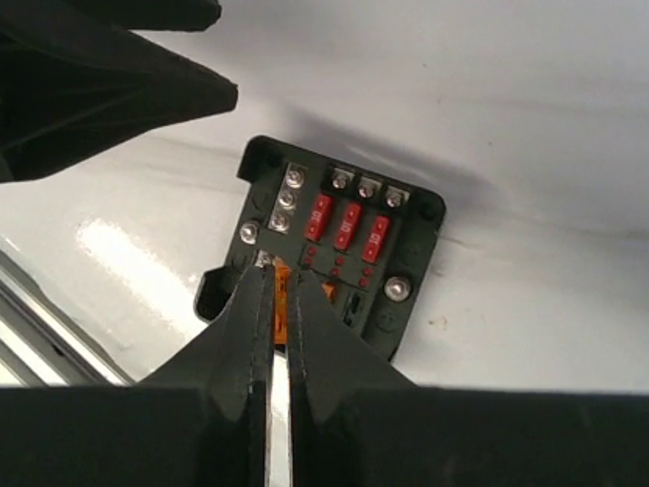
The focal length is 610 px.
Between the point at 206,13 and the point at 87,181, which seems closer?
the point at 206,13

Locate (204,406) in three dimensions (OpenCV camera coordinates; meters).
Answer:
(-0.008, 0.011, 0.041)

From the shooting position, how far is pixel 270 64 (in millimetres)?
290

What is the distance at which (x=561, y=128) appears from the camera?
260 millimetres

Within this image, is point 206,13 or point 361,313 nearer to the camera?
point 206,13

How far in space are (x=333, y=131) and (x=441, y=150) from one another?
5.0 centimetres

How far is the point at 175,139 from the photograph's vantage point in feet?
0.992

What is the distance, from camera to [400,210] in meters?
0.253

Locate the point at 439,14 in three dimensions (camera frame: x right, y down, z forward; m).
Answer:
(0.051, -0.102, 0.270)

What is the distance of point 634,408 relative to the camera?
35mm

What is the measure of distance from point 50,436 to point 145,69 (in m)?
0.154

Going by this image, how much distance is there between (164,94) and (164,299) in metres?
0.143

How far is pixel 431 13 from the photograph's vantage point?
0.889 ft

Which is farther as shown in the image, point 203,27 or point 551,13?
point 551,13

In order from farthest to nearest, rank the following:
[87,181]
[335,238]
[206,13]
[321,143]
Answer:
[87,181] → [321,143] → [335,238] → [206,13]

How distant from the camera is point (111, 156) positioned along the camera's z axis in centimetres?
31.2

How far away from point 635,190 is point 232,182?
17.7 cm

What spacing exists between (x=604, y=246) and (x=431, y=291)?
0.073m

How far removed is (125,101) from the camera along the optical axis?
184mm

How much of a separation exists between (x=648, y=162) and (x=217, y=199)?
0.623 feet

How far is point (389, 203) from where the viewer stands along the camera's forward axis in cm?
25.3

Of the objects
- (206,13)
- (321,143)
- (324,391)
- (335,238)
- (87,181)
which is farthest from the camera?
(87,181)

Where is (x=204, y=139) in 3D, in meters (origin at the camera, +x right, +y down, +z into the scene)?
(-0.060, -0.052, 0.299)
